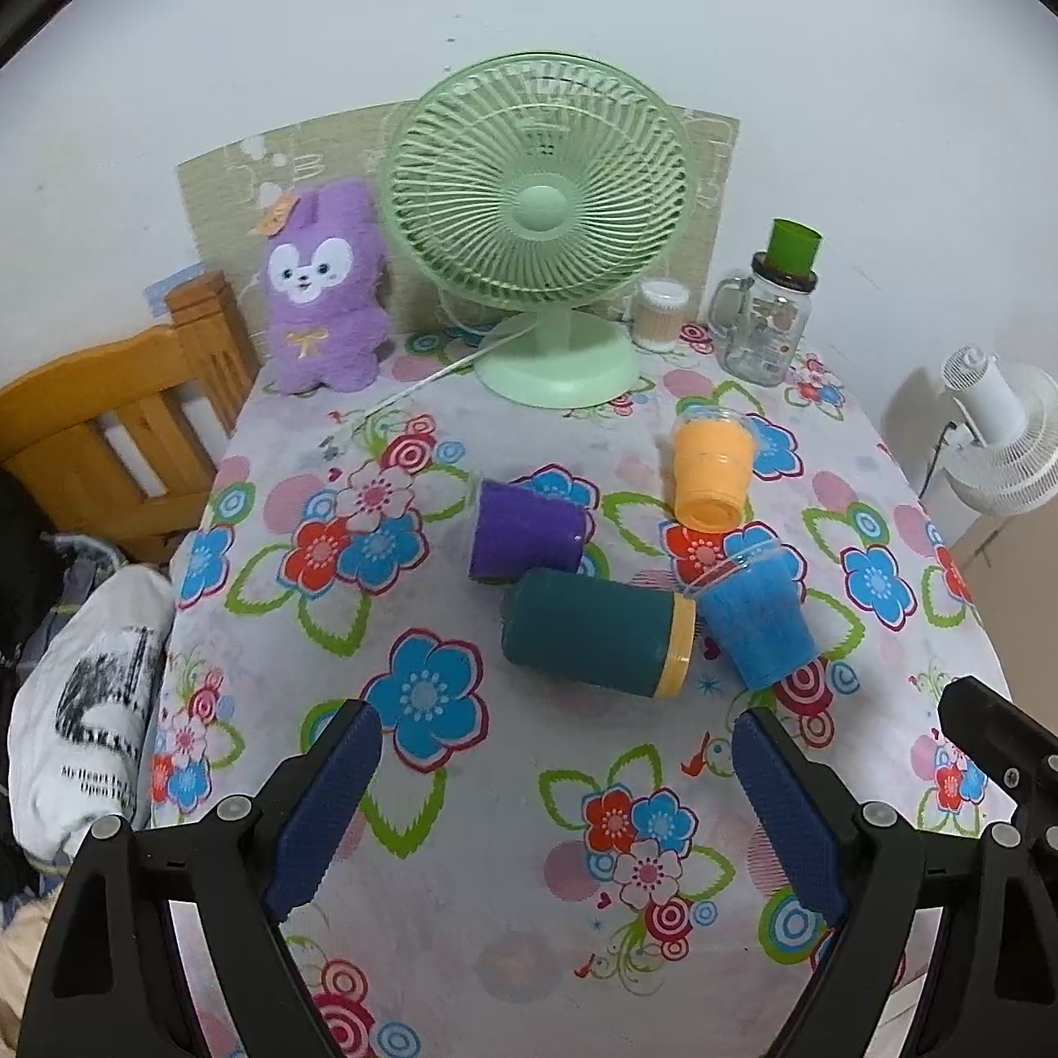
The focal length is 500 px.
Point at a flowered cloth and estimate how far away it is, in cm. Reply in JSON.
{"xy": [556, 856], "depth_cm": 26.0}
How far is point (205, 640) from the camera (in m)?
0.320
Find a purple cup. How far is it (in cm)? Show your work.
Location: (524, 528)
Edges: (475, 528), (585, 540)
Apparent size = sqrt((585 - 475)**2 + (540 - 528)**2) = 111 px
Physical size ~ 7.2 cm
Distance = focal length * physical size / apparent size = 500 * 7.2 / 111 = 32.4 cm
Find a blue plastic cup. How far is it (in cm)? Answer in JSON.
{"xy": [746, 602], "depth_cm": 28.8}
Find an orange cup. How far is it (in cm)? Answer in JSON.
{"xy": [710, 440], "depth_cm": 35.9}
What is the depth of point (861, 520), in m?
0.407
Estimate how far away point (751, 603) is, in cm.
28.8
